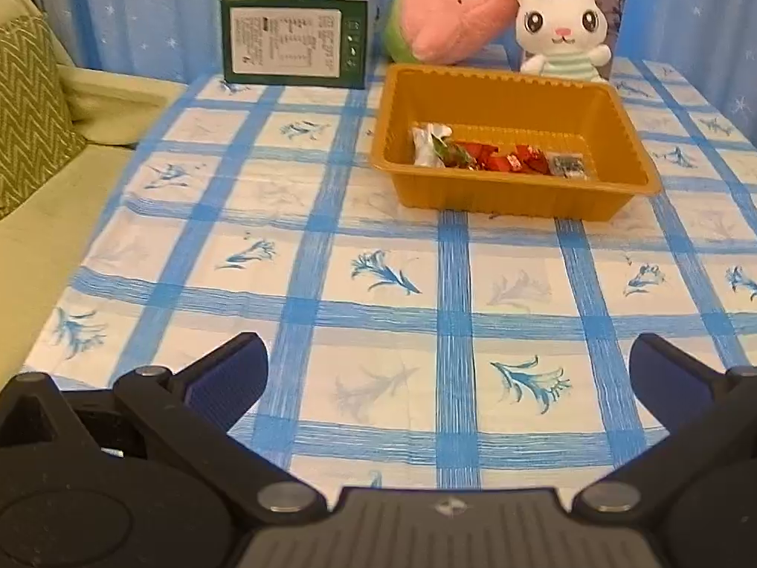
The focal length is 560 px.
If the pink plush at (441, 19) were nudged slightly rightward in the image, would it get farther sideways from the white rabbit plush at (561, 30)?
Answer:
no
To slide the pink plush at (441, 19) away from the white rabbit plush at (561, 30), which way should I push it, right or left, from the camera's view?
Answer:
left
